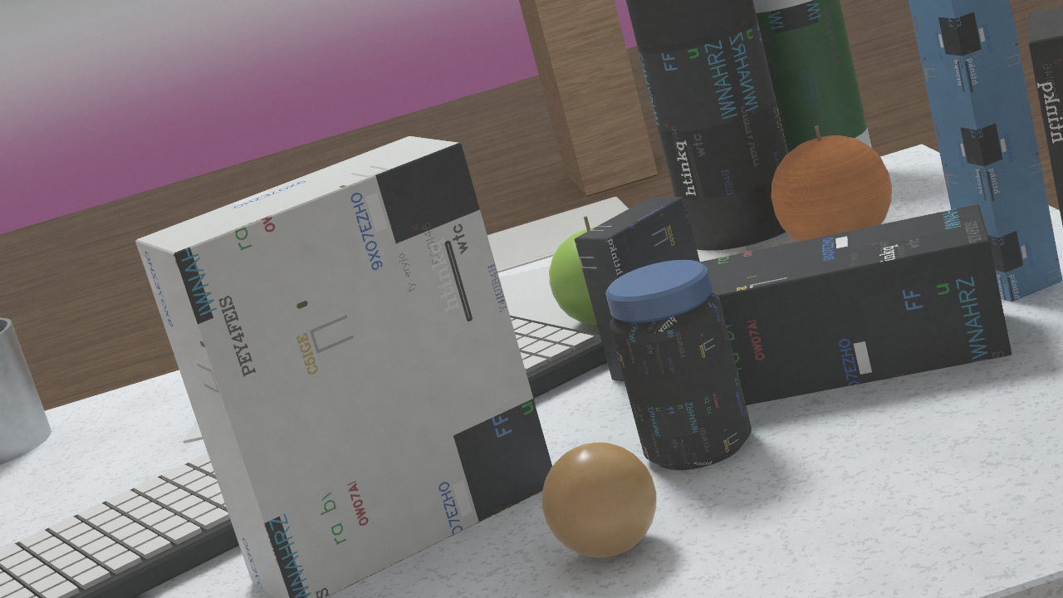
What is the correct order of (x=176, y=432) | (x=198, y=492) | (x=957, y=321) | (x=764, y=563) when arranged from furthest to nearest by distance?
(x=176, y=432) → (x=198, y=492) → (x=957, y=321) → (x=764, y=563)

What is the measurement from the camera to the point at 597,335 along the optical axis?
119.1 cm

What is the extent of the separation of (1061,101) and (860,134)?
1.634 ft

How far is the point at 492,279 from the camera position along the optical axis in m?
0.984

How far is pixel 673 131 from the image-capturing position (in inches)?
52.29

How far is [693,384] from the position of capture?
97.2cm

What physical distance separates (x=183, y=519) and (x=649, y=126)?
3749 mm

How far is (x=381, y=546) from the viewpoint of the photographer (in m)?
0.972

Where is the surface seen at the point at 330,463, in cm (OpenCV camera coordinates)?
(-10.3, 8.5, 95.1)

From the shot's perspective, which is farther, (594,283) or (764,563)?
(594,283)

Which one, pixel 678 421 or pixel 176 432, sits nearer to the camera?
pixel 678 421

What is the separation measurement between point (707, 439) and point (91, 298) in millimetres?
3775

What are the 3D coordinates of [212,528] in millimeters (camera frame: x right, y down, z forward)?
(-181, 130, 1051)

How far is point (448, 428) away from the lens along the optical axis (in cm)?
98.2

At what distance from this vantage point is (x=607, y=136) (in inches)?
165.45

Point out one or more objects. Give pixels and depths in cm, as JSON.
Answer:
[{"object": "ball", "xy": [599, 500], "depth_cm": 88.8}, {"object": "box", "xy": [862, 305], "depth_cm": 102.7}]

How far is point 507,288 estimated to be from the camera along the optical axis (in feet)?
4.574

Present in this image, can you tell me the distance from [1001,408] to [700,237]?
42.0 cm
